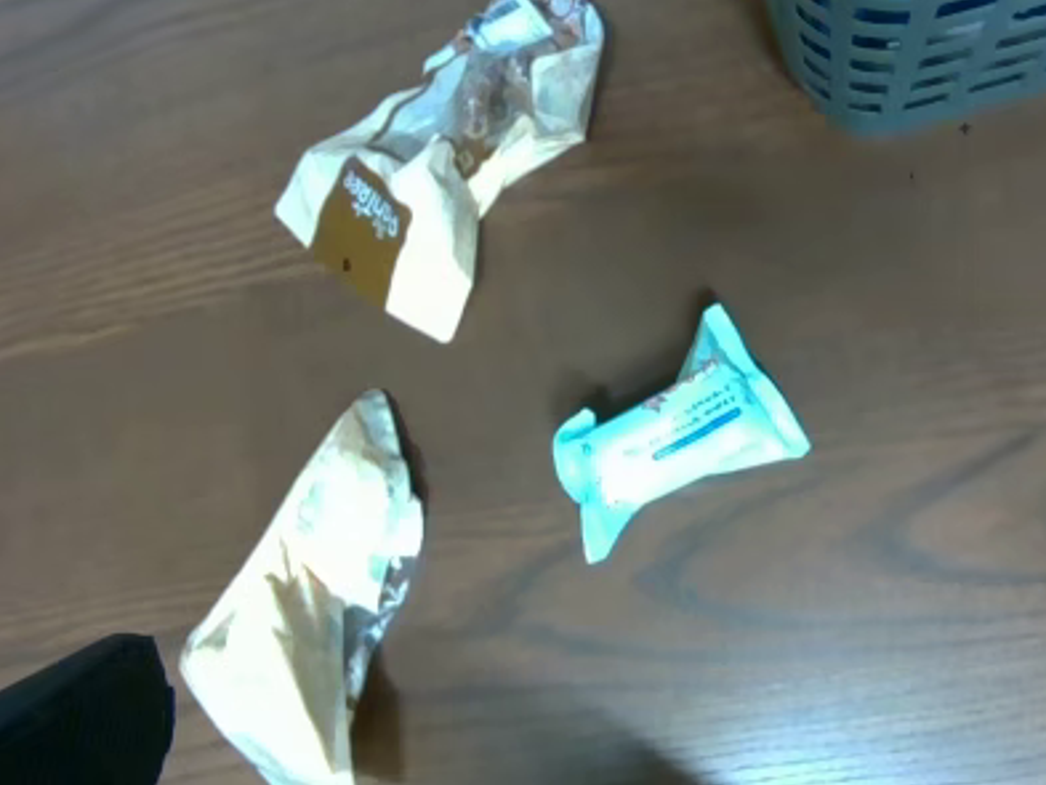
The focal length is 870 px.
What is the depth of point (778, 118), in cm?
48.2
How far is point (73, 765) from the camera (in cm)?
7.8
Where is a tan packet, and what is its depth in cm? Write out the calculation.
Location: (288, 634)
Opposite edges: (270, 782), (330, 431)
Apparent size = √((330 - 270)² + (782 - 431)²) = 356 px
Real size ≈ 17.7 cm
Depth = focal length × real size / apparent size = 870 × 17.7 / 356 = 43.3 cm
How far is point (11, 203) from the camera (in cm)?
58.3
